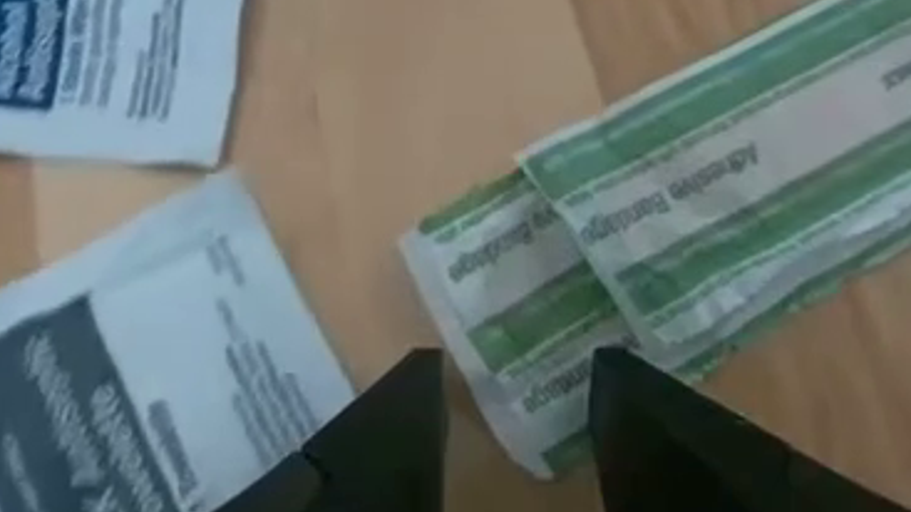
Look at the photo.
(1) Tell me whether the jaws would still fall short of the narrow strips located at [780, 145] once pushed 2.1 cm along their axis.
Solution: no
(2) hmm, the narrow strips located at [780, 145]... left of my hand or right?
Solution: right
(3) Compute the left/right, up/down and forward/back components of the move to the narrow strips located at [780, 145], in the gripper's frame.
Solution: right 3.4 cm, up 3.2 cm, forward 0.9 cm
